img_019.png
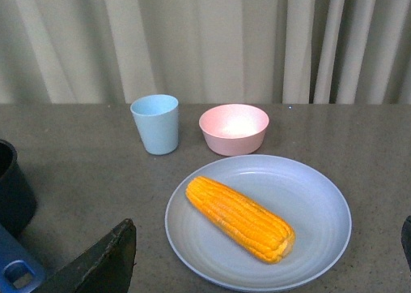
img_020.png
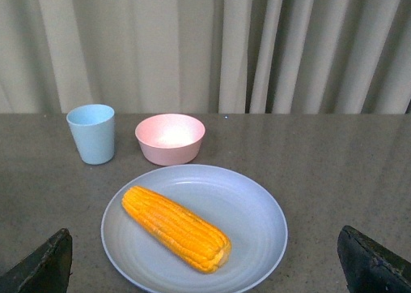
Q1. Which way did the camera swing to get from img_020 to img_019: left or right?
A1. left

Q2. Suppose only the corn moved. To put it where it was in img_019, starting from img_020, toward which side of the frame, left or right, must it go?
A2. right

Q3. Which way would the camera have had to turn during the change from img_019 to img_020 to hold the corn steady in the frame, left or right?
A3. left

